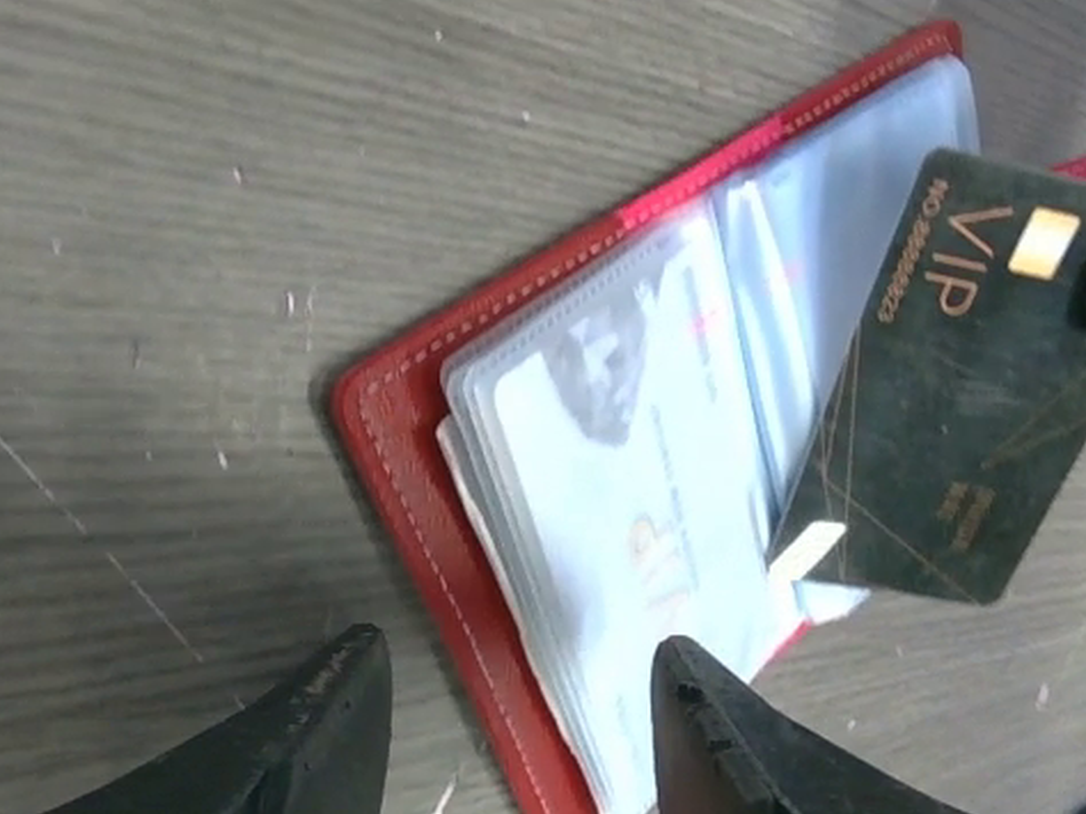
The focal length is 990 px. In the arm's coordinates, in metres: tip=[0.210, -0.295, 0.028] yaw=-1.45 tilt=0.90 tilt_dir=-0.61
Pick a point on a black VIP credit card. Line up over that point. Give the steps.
Black VIP credit card: at (979, 374)
Spot straight below the gripper: (468, 638)
Offset right in the picture ≈ 0.093 m
Offset up in the picture ≈ 0.038 m
Picture right, in the arm's axes = (cos(yaw), sin(yaw)) = (cos(-1.45), sin(-1.45)) = (0.121, -0.993)
Picture up, in the arm's axes = (-sin(yaw), cos(yaw)) = (0.993, 0.121)
Move = offset right × picture right + offset up × picture up = 0.093 × (0.121, -0.993) + 0.038 × (0.993, 0.121) = (0.049, -0.088) m
New position = tip + move = (0.210, -0.295) + (0.049, -0.088) = (0.259, -0.383) m
Distance to move = √(0.049² + (-0.088)²) = 0.101 m
Lined up already (within 0.02 m)? 0.101 ≥ 0.02, so no
